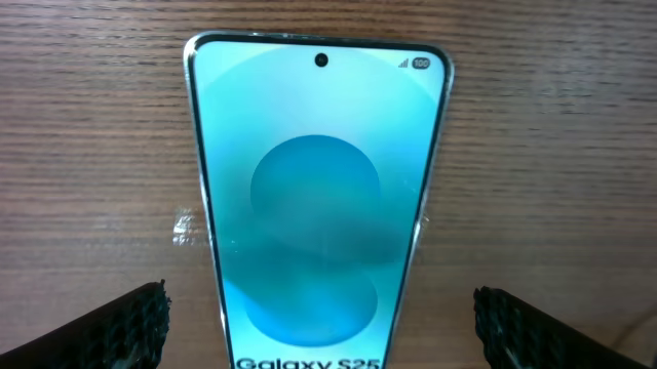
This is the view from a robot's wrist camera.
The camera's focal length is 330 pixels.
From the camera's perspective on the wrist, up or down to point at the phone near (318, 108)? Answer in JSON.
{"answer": "up"}
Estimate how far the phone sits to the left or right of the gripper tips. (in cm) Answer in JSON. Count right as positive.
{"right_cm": -0.2}
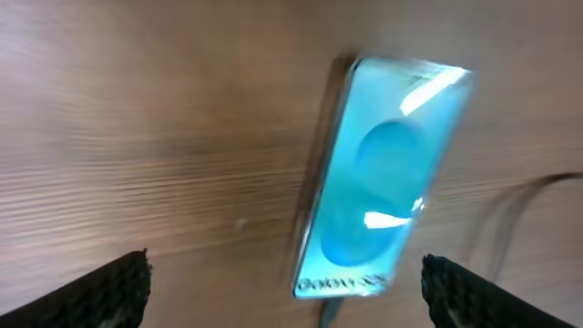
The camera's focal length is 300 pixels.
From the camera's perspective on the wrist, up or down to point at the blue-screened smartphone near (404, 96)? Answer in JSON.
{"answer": "up"}
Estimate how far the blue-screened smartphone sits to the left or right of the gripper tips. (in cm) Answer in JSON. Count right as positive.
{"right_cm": 5.4}
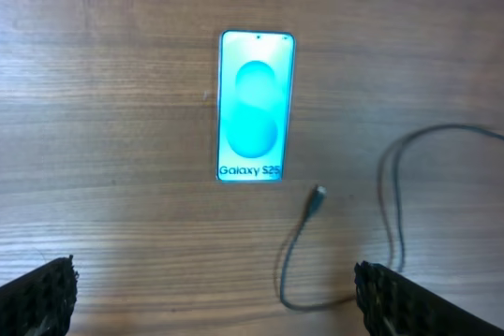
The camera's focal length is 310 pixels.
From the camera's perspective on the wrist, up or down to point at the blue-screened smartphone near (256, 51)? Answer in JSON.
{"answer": "up"}
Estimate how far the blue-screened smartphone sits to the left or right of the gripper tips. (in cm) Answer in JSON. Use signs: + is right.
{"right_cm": 3.2}
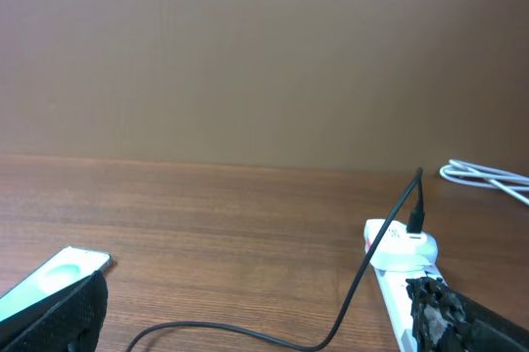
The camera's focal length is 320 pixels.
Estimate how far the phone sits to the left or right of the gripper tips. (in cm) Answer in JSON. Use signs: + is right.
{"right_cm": -21.6}
